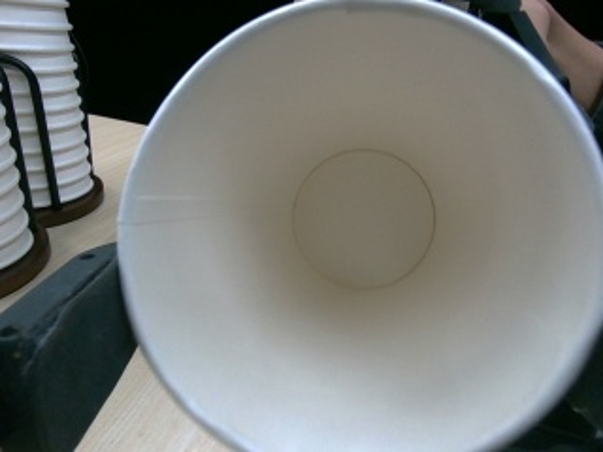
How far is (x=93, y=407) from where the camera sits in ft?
0.230

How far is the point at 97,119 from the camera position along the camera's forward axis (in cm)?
57.1

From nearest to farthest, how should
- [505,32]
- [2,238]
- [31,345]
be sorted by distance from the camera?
[31,345]
[505,32]
[2,238]

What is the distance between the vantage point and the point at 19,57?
0.881 feet

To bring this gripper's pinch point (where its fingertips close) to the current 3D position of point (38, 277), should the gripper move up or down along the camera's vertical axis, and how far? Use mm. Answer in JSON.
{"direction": "down", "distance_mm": 27}

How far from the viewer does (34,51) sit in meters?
0.273

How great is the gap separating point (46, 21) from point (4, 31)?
27 millimetres

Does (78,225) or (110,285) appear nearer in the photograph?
(110,285)

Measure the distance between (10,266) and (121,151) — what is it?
25.1cm

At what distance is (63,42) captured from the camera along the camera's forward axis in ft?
0.955

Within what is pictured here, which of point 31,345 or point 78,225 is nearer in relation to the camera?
point 31,345

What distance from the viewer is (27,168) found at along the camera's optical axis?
0.301m

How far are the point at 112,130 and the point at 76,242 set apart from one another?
0.901ft

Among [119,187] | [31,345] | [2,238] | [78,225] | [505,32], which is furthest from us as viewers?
[119,187]

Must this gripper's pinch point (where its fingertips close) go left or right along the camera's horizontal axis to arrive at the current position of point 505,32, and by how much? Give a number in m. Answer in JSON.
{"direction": "right", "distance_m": 0.066}

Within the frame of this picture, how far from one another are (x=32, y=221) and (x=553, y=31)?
1.157ft

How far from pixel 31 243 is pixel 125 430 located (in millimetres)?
159

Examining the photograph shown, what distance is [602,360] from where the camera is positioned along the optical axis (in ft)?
0.204

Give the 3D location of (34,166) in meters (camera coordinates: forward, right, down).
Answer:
(0.303, -0.201, -0.045)

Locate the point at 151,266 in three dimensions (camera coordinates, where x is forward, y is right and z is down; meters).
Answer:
(0.078, -0.029, 0.008)

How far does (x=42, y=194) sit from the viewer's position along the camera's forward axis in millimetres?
315

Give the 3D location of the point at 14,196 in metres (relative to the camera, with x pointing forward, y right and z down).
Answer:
(0.254, -0.182, -0.019)

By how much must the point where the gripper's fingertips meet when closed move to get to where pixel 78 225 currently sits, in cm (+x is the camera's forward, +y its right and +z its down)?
(21.9, -19.2, -0.8)

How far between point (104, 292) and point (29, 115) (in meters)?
0.282

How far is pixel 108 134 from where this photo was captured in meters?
0.524

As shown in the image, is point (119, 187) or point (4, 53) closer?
point (4, 53)

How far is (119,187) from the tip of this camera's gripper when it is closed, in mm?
343
